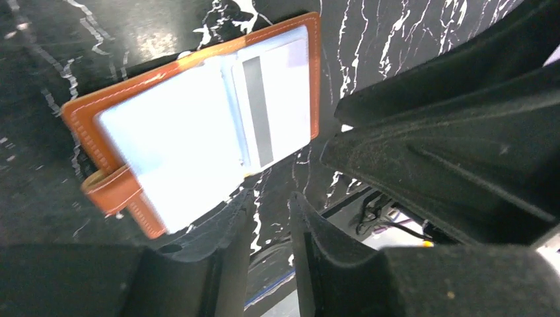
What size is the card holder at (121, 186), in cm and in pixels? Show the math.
Actual span: about 16.5 cm
Edges: (84, 181), (318, 89)
Span in pixels = sqrt((318 - 84)^2 + (181 - 89)^2) = 251 px
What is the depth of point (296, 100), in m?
0.206
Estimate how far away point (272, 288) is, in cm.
37.2
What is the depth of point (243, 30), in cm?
16.7
